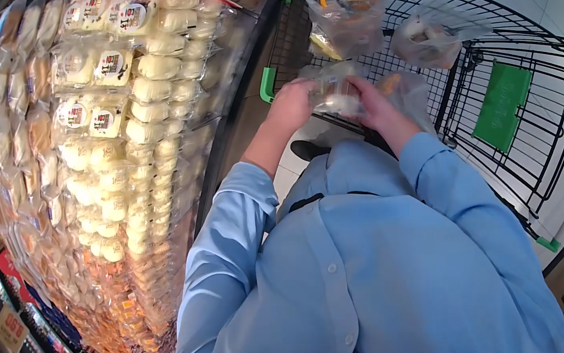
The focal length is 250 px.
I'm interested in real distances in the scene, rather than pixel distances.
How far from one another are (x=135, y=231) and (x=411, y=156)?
63.9cm

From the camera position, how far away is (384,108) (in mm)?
446

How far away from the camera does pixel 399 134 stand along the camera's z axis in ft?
1.374

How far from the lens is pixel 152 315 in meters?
0.750

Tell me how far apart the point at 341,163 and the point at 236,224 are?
9.02 inches

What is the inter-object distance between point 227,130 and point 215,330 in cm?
60.7

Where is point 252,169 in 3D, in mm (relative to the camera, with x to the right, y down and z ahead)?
(-44, -11, 372)

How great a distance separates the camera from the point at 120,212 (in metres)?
0.427

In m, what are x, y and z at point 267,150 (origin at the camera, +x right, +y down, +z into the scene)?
(-0.023, -0.042, 0.399)

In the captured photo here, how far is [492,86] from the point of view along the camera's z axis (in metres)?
0.507

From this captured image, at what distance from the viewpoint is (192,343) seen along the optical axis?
216 mm

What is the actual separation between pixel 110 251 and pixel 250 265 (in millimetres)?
464

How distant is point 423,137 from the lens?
363mm

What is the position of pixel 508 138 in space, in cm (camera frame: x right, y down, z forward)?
(60.3, -13.4, 45.5)

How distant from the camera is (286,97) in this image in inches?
17.80

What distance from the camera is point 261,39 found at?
0.595 metres

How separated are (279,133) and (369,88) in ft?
0.722
